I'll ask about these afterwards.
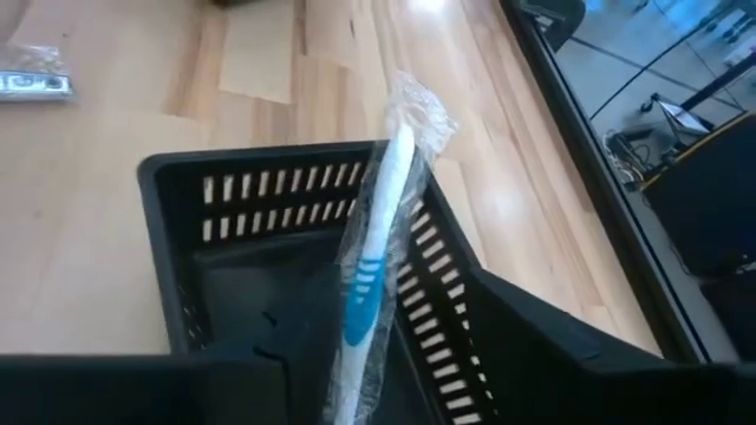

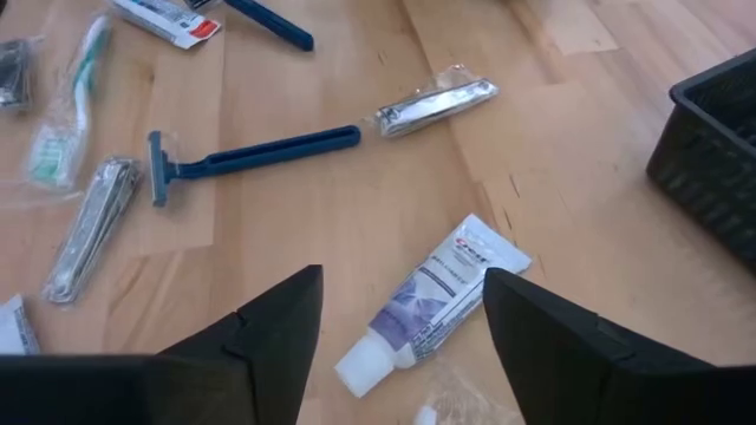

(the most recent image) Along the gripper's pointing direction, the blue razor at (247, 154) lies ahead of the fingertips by 11.4 centimetres.
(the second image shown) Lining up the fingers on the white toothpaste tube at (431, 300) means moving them 1.3 centimetres to the right and 3.1 centimetres down.
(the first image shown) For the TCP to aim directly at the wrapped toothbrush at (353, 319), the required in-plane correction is 1.8 centimetres to the left and 2.9 centimetres down.
